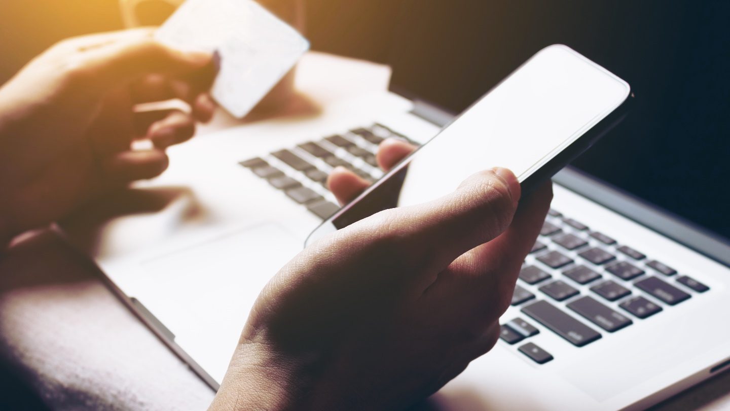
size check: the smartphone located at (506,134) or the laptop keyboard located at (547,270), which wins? The laptop keyboard.
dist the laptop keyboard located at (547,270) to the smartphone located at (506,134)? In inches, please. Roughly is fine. 3 in.
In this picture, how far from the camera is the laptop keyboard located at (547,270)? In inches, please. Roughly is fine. 16 in.
